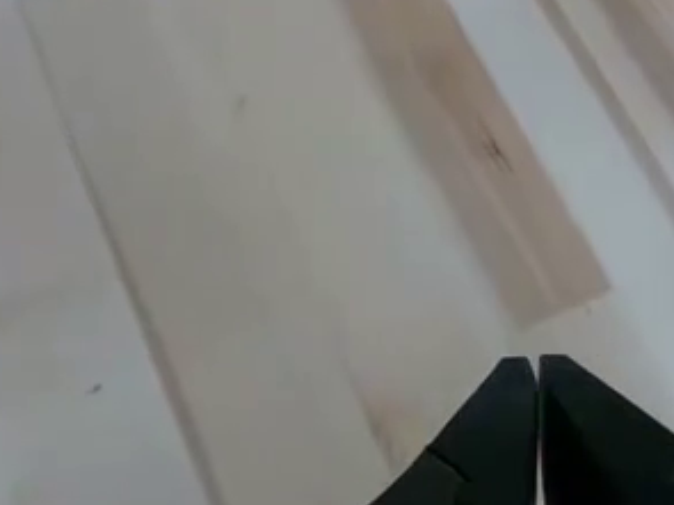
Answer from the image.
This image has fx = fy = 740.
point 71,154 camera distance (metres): 0.22
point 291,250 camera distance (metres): 0.22
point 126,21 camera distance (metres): 0.24
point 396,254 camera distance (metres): 0.22
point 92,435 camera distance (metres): 0.19
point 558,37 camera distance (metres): 0.27
